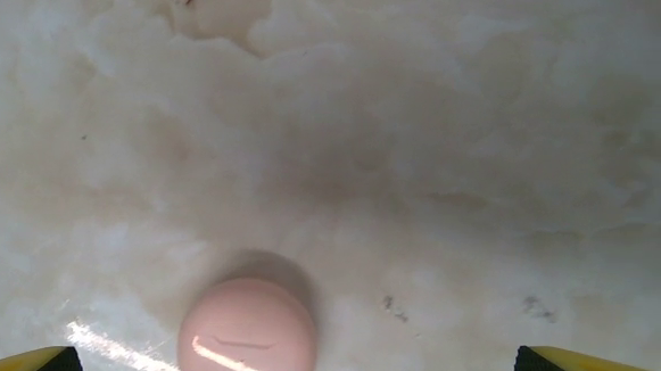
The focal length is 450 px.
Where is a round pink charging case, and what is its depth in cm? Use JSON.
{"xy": [247, 338], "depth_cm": 15.8}
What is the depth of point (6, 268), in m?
0.17
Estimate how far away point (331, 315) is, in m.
0.17
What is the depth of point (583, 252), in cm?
16.3
